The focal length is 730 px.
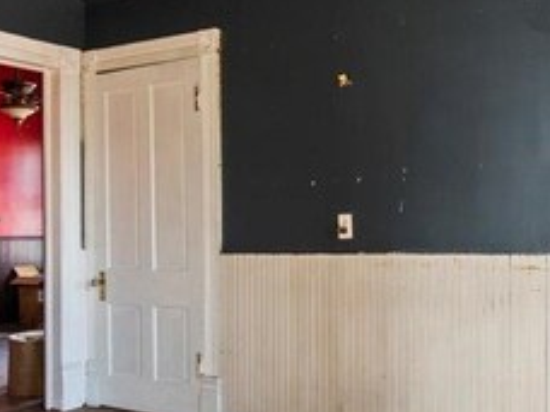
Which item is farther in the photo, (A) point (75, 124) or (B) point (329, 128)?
(A) point (75, 124)

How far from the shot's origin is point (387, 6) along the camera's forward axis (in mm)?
3668

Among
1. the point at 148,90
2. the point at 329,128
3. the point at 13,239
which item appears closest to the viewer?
the point at 329,128

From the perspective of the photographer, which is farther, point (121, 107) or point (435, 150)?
point (121, 107)

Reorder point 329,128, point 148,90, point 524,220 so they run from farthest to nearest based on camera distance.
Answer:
point 148,90, point 329,128, point 524,220

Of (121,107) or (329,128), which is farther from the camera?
(121,107)

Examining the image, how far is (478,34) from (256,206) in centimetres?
160

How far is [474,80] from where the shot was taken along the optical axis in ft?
11.0

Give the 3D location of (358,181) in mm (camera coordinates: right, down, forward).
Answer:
(450, -125, 3768)

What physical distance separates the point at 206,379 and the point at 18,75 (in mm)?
5413

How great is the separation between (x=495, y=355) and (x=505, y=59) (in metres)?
1.37

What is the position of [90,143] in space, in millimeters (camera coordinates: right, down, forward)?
(-1158, -408, 5075)

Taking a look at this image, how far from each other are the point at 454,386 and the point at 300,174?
141 centimetres

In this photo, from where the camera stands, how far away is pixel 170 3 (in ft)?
15.4

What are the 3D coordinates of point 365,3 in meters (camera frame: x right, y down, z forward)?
(0.49, -1.05, 3.76)

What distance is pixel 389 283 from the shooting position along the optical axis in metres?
3.60

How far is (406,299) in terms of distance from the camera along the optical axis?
3.53 metres

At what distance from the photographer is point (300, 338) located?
3.96 meters

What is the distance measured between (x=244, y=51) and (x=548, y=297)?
7.35ft

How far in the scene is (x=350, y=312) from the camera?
3.75 meters

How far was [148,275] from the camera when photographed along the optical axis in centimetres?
476

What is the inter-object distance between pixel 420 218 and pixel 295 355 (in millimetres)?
1065

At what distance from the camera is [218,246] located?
4383 millimetres
